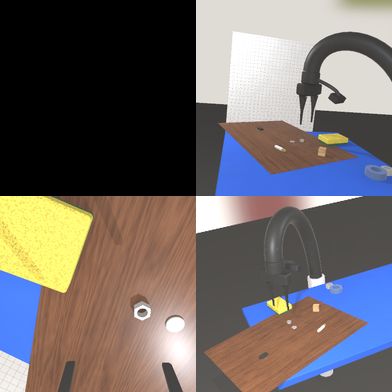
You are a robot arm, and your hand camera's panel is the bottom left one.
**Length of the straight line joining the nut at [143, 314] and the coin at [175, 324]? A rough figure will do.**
38 mm

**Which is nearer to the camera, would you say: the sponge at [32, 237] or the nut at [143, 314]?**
The sponge

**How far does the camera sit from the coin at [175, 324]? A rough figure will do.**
213 mm

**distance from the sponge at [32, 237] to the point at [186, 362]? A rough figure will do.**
219 mm

